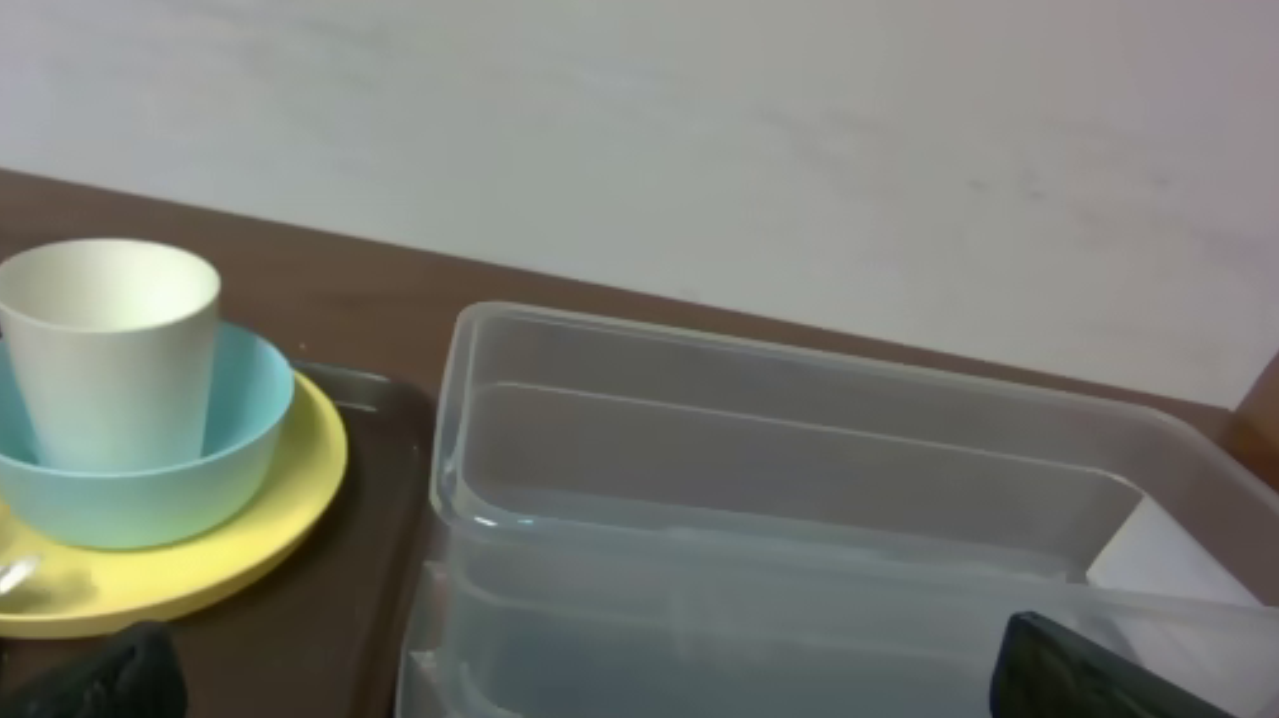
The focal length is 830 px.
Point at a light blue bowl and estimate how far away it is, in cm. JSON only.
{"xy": [140, 508], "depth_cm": 29.1}
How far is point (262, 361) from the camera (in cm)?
34.7
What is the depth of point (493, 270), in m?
0.60
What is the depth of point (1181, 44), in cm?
51.9
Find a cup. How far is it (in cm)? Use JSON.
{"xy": [102, 300], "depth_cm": 31.5}
